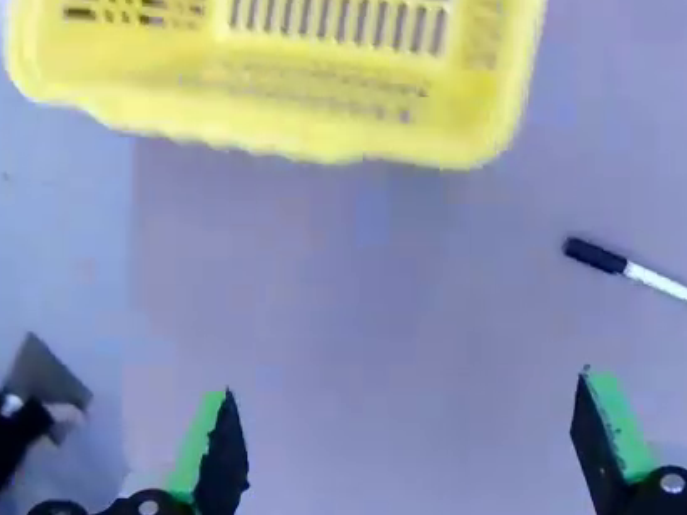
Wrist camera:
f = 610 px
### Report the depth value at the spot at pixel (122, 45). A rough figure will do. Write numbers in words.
thirty-three centimetres

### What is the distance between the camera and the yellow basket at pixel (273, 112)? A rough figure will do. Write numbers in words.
twenty-six centimetres

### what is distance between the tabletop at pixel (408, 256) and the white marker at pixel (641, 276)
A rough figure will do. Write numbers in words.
eighteen centimetres

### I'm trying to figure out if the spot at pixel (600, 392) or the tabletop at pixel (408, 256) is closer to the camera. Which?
the spot at pixel (600, 392)

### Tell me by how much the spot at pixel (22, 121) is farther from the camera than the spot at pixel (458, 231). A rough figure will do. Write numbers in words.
one hundred seven centimetres

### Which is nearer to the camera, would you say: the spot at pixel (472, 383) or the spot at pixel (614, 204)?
the spot at pixel (614, 204)

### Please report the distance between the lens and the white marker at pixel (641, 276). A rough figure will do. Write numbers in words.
forty-two centimetres

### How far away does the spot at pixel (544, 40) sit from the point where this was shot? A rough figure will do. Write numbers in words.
thirty-nine centimetres

